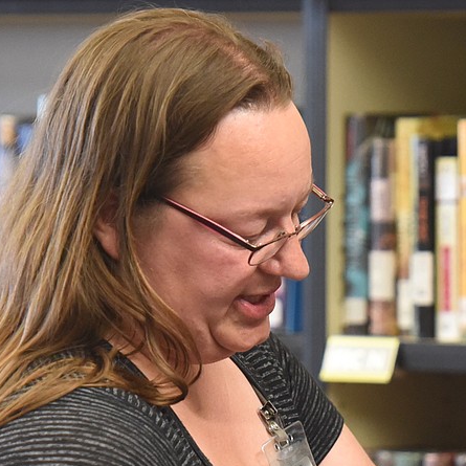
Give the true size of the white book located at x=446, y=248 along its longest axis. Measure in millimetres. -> 186 mm.
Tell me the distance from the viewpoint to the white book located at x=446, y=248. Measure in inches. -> 84.6 in.
